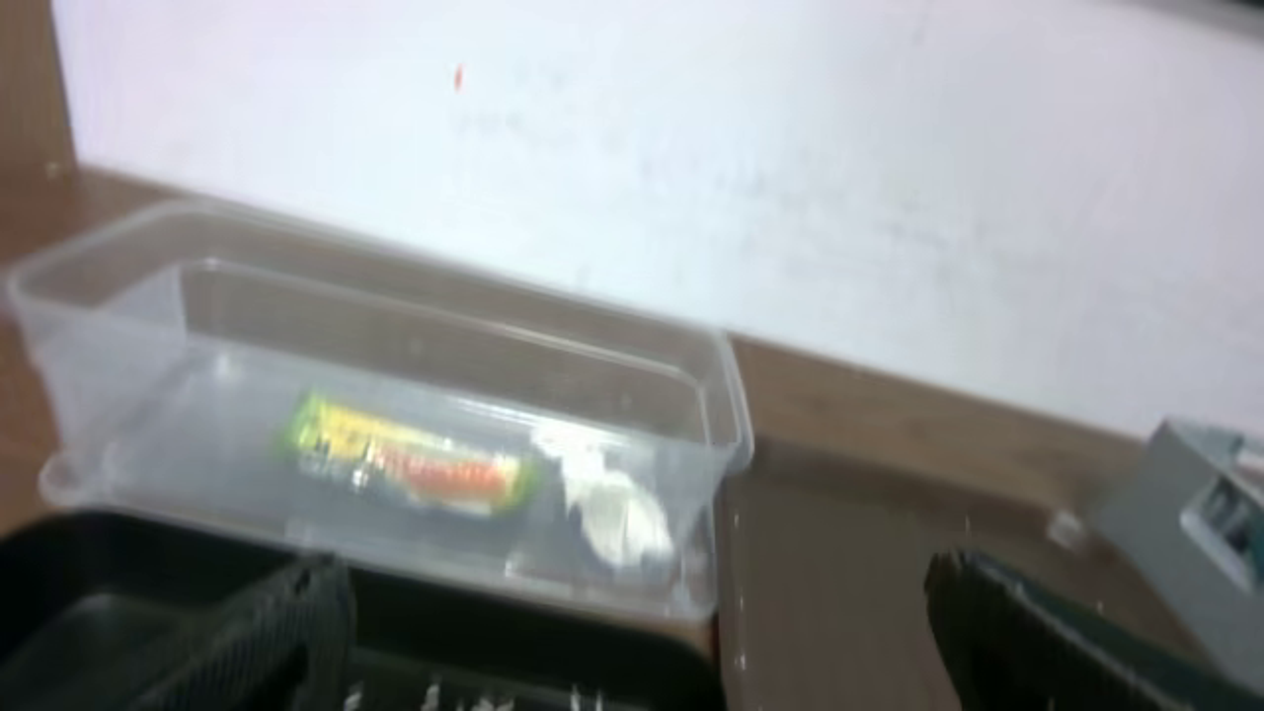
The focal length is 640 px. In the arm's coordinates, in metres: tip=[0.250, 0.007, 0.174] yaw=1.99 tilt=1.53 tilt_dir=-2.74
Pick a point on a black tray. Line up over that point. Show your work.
Black tray: at (107, 573)
Where the gripper would land: below the image
Offset right in the image ≈ -0.171 m
Offset up in the image ≈ 0.116 m
Image right, in the arm's axes = (cos(yaw), sin(yaw)) = (cos(1.99), sin(1.99)) = (-0.407, 0.913)
Image up, in the arm's axes = (-sin(yaw), cos(yaw)) = (-0.913, -0.407)
Move = offset right · image right + offset up · image up = -0.171 · (-0.407, 0.913) + 0.116 · (-0.913, -0.407) = (-0.036, -0.203) m
Target = tip + move = (0.250, 0.007) + (-0.036, -0.203) = (0.214, -0.196) m
Length of the move = √((-0.036)² + (-0.203)²) = 0.206 m
Already lined up (within 0.02 m)? 0.206 ≥ 0.02, so no
